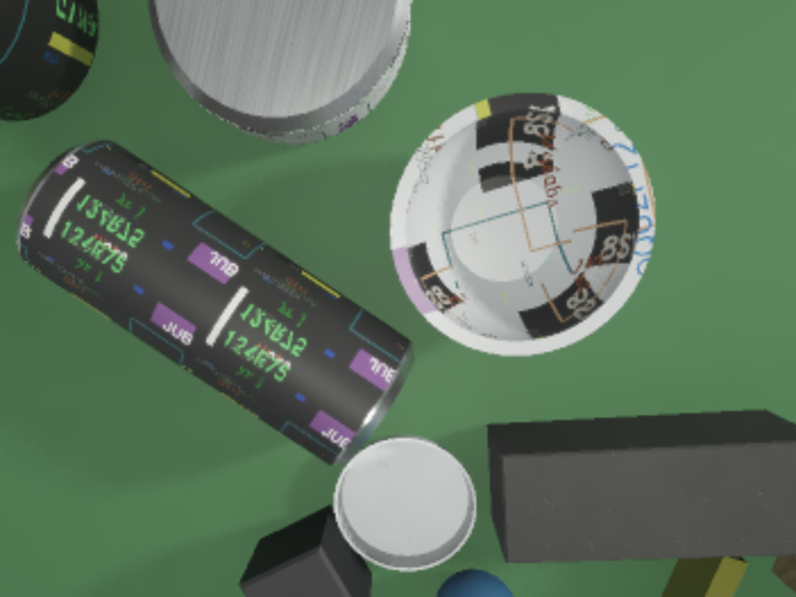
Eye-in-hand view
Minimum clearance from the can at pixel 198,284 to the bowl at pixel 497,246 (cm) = 1.1
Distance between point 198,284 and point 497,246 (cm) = 11.1
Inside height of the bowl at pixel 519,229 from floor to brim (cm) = 3.0
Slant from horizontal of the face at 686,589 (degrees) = 90
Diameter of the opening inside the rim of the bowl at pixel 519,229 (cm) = 7.4
